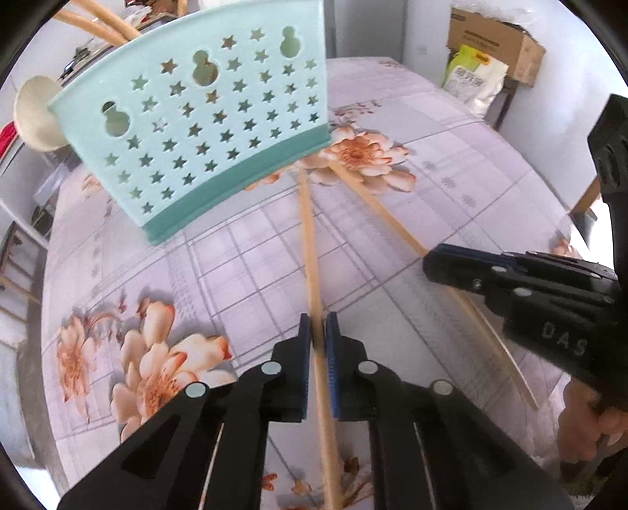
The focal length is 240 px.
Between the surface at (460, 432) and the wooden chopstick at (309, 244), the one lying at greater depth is the wooden chopstick at (309, 244).
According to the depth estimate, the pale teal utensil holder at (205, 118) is 121 mm from the camera.
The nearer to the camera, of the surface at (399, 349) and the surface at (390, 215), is the surface at (399, 349).
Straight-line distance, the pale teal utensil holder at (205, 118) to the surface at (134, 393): 186 mm.
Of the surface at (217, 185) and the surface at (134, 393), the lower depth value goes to the surface at (134, 393).
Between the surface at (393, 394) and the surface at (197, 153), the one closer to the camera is the surface at (393, 394).
